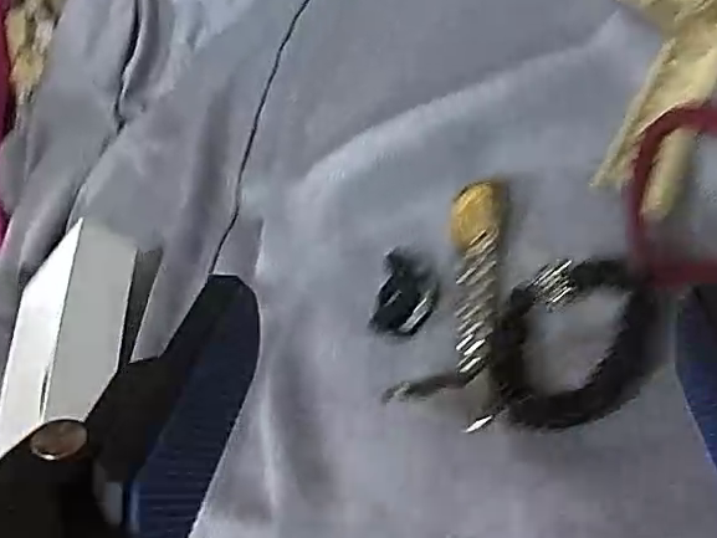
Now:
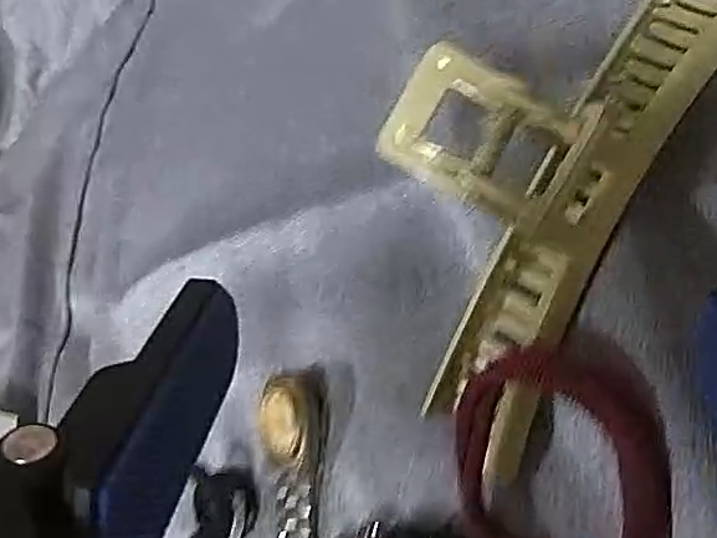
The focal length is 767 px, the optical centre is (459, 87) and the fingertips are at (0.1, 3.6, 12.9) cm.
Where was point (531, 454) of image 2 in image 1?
[684, 191]
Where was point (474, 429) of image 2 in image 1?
[637, 185]
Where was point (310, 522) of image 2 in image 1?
[491, 289]
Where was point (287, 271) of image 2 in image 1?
[479, 117]
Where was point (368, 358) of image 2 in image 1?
[550, 160]
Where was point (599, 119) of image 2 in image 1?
out of view
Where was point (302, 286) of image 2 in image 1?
[494, 124]
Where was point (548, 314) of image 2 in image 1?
[696, 92]
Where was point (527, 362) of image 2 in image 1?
[684, 117]
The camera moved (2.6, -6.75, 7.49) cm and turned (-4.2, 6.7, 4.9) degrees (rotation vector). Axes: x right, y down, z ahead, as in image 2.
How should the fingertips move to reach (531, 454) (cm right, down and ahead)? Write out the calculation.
Match in image 1: (684, 191)
Lens distortion: too large to triangulate
Depth by eye ≈ 15.3 cm
Right of the camera ≈ 1.6 cm
Down from the camera ≈ 8.0 cm
From the fingertips = (right, down, depth) - fingertips = (1.6, 8.0, 15.3) - (0.1, 3.6, 12.9) = (1.5, 4.4, 2.4) cm
Is that point where the fingertips would close? no
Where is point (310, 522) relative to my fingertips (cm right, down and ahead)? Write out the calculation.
Match in image 1: (491, 289)
Lens distortion: too large to triangulate
Depth by eye ≈ 18.2 cm
Right of the camera ≈ -4.1 cm
Down from the camera ≈ 11.9 cm
From the fingertips = (right, down, depth) - fingertips = (-4.1, 11.9, 18.2) - (0.1, 3.6, 12.9) = (-4.2, 8.3, 5.3) cm
Is that point where the fingertips would close? no
